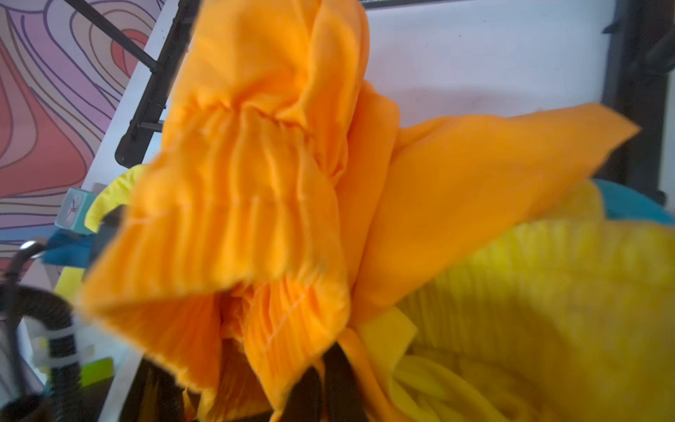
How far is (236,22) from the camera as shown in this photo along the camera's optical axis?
6.6cm

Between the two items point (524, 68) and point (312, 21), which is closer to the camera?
point (312, 21)

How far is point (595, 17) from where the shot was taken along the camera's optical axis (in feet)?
0.67

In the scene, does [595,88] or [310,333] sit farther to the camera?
[595,88]

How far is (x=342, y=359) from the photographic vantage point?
0.07 meters

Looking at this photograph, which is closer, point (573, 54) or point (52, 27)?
point (573, 54)

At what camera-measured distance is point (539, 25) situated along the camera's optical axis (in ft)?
0.71

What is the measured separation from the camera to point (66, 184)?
18.48 inches

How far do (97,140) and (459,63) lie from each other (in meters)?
0.66

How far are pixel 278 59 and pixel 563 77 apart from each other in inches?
10.38

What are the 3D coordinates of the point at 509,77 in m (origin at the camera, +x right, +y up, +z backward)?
(0.169, 0.114, -0.216)

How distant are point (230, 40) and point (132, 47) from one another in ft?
1.43

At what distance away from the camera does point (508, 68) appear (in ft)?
0.71

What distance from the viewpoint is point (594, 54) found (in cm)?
19.8

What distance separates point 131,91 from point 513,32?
1.937 feet

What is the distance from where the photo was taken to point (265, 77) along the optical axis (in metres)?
0.07

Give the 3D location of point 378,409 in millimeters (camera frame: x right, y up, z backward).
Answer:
(13, -47, -60)
